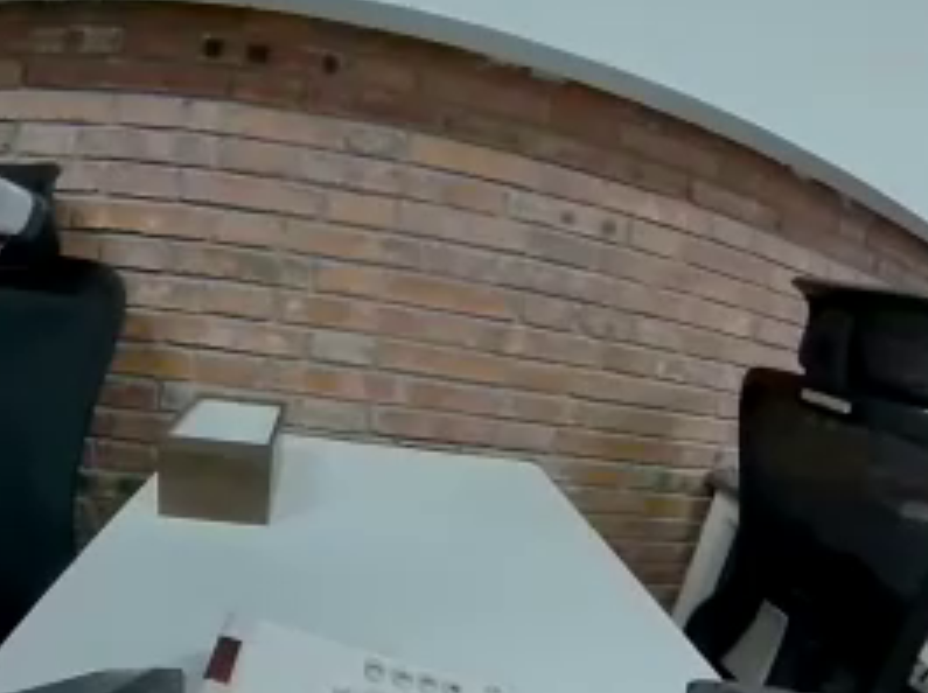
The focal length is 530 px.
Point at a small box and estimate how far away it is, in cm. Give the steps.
Pixel: (215, 467)
Edge pixels: (159, 454), (274, 464)
Size in the image = √((274 - 159)² + (464 - 454)²) = 115 px
Real size ≈ 13.0 cm
Distance = focal length · real size / size in the image = 530 · 13.0 / 115 = 59.9 cm
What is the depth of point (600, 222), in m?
0.917
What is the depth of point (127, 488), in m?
0.909
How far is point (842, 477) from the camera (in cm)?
67.0
